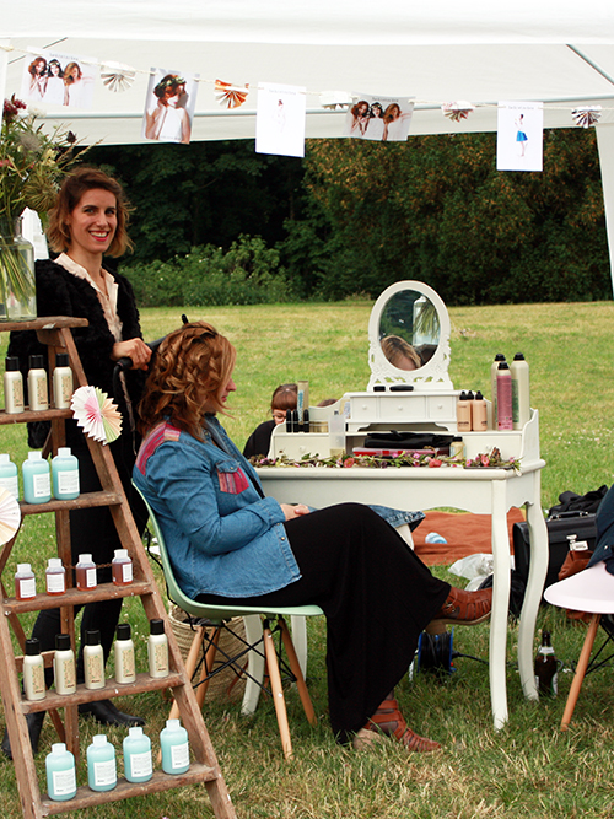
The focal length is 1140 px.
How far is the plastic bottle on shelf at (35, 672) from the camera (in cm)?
249.0
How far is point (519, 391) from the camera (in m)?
3.676
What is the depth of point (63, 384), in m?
2.809
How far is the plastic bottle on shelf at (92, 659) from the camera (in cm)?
255.3
